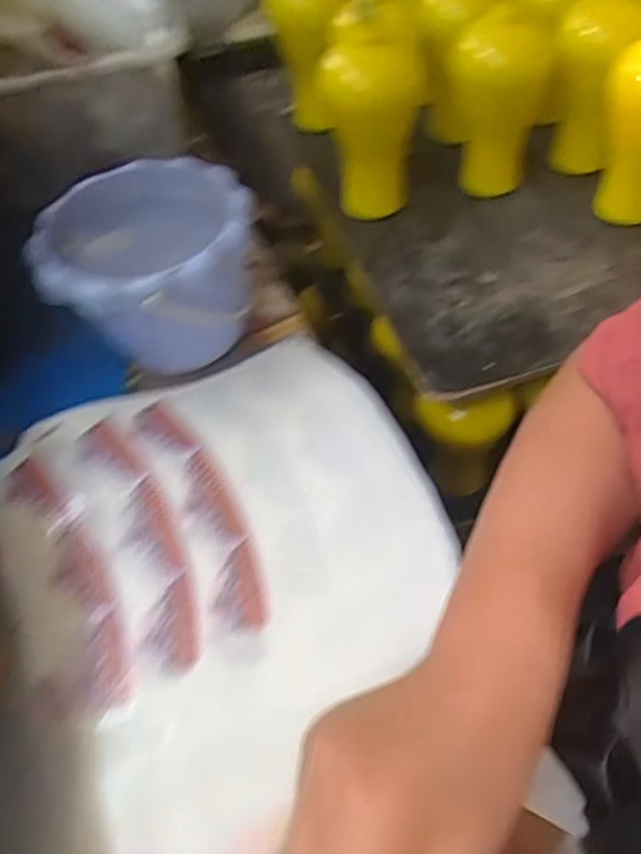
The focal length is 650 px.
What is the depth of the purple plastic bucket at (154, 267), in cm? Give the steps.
Opposite edges: (26, 260), (251, 260)
True size: about 17.9 cm
Apparent size = 251 - 26 = 225 px
Distance from the camera = focal length * true size / apparent size = 650 * 17.9 / 225 = 51.7 cm
